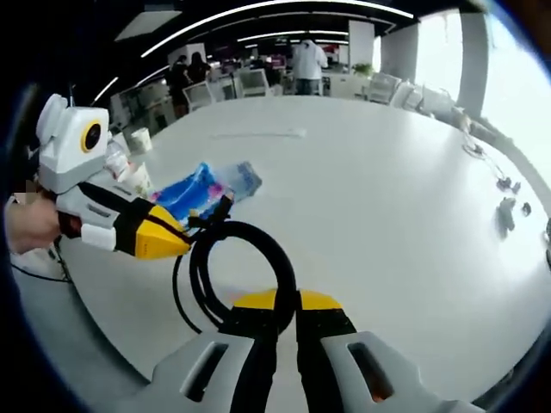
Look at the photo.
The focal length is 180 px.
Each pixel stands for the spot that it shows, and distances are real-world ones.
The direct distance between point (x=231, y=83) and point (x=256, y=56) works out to seventy-three centimetres.
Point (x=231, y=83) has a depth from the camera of two hundred seventy-nine centimetres.
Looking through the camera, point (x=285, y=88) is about two hundred fifty-three centimetres away.
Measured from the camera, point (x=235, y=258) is twenty-two centimetres away.
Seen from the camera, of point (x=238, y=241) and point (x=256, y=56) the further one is point (x=256, y=56).
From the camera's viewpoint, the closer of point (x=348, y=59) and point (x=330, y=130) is point (x=330, y=130).
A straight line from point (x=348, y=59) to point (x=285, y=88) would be three hundred eight centimetres long.
